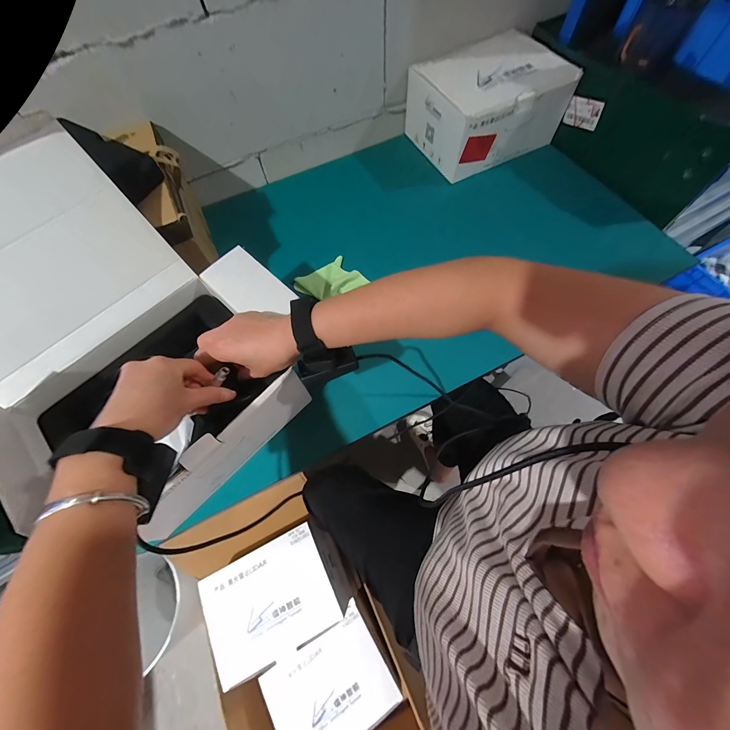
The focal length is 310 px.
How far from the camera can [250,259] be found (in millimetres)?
433

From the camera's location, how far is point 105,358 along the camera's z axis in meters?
0.40

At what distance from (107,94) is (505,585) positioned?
783 mm

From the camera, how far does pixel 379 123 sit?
71.4 cm

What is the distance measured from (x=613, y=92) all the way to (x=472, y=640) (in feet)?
2.72

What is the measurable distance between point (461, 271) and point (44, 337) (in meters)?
0.47

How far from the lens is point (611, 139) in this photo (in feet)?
2.04

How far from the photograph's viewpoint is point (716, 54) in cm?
49.2

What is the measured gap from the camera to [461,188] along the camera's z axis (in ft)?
2.21

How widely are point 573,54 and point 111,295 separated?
91.4 cm

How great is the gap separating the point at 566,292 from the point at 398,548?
57.2cm

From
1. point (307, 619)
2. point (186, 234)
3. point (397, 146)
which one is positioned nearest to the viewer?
point (186, 234)

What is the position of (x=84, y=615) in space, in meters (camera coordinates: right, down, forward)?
(-0.162, 0.145, 0.178)

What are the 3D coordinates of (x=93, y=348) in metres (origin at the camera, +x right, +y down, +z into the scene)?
(-0.343, -0.021, 0.389)

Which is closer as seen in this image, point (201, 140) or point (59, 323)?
point (59, 323)

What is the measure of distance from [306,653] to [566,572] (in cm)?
81.3

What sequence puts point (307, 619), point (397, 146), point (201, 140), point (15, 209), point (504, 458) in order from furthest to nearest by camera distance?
point (397, 146) → point (307, 619) → point (201, 140) → point (15, 209) → point (504, 458)

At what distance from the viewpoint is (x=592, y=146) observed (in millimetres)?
658

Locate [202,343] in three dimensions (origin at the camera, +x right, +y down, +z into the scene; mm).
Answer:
(-192, -25, 365)

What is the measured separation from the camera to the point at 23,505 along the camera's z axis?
0.878 ft

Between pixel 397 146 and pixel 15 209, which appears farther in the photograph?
pixel 397 146

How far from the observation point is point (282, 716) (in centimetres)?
68.6

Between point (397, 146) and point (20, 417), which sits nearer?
point (20, 417)
